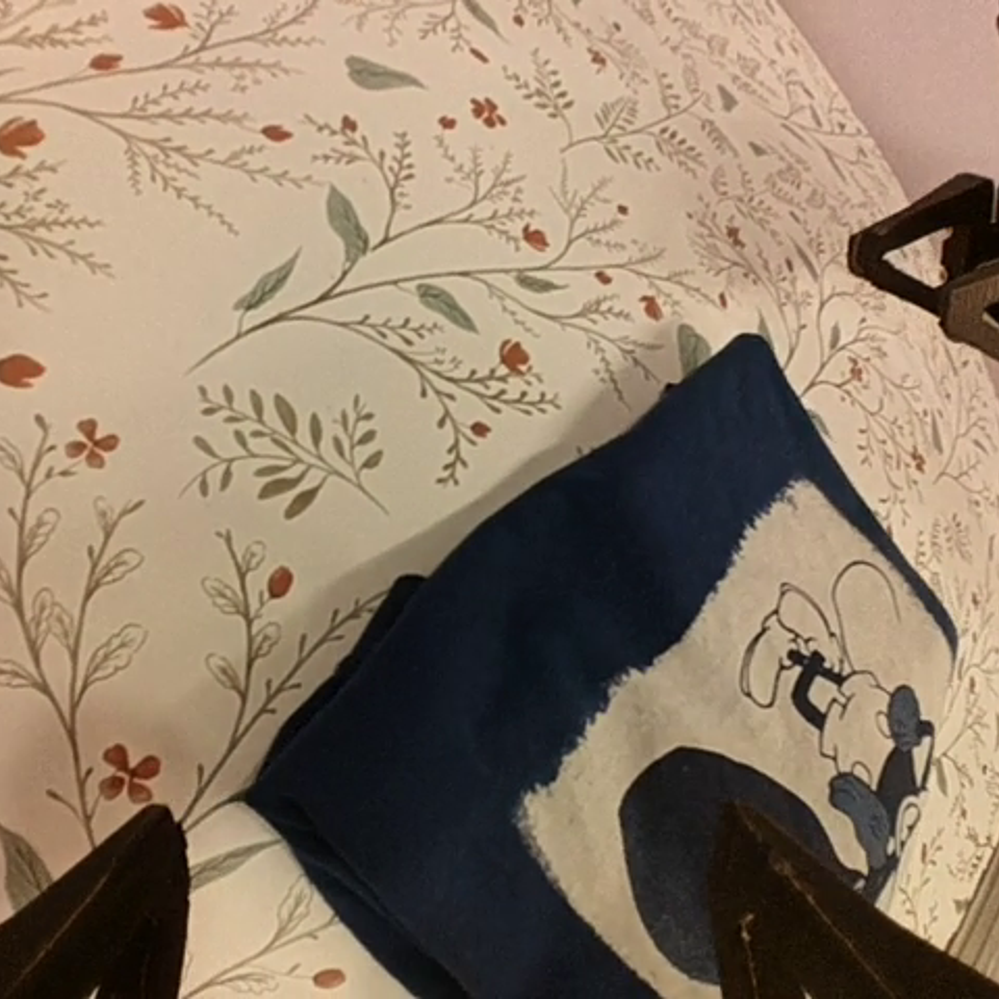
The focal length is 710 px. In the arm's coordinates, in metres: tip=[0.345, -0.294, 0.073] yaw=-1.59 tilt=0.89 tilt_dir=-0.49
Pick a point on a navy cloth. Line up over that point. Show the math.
Navy cloth: at (438, 779)
Going straight down, the gripper lands at: (327, 806)
Offset right in the picture: about 0.026 m
Offset up in the picture: about 0.005 m
Picture right, in the arm's axes = (cos(yaw), sin(yaw)) = (cos(-1.59), sin(-1.59)) = (-0.019, -1.000)
Picture up, in the arm's axes = (-sin(yaw), cos(yaw)) = (1.000, -0.019)
Move = offset right * picture right + offset up * picture up = 0.026 * (-0.019, -1.000) + 0.005 * (1.000, -0.019) = (0.005, -0.026) m
Goal = tip + move = (0.345, -0.294) + (0.005, -0.026) = (0.350, -0.320) m
Distance to move = sqrt(0.005^2 + (-0.026)^2) = 0.026 m
Already lined up (within 0.02 m)? 0.026 >= 0.02, so no
